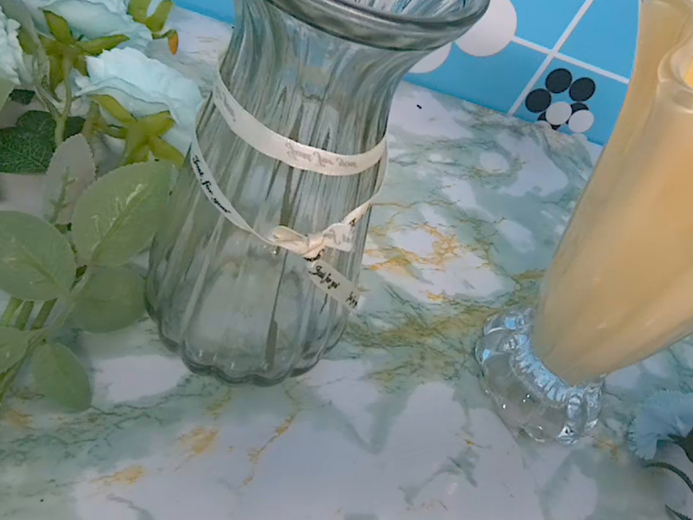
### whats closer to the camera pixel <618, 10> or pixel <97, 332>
Pixel <97, 332>

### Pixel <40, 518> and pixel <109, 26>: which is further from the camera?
Pixel <109, 26>

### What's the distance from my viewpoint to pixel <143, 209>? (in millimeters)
315 mm

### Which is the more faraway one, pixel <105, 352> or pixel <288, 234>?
Pixel <105, 352>

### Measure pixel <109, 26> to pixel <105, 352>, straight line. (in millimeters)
169 mm

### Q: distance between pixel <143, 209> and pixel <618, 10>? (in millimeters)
407 mm

